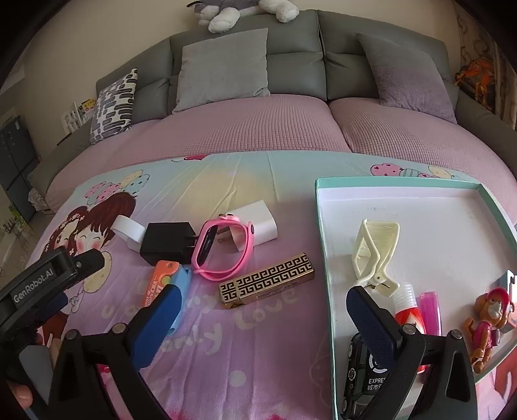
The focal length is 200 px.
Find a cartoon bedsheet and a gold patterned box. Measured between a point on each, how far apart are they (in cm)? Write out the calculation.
Cartoon bedsheet: at (257, 361), depth: about 12.5 cm
Gold patterned box: at (262, 283), depth: about 15.4 cm
Gap in the image plane: about 5.6 cm
Depth gap = 15.4 - 12.5 = 2.9 cm
Total distance = sqrt(gap in the image plane^2 + depth gap^2) = sqrt(5.6^2 + 2.9^2) = 6.3 cm
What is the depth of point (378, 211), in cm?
19.5
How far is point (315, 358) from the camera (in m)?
0.121
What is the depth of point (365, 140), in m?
0.365
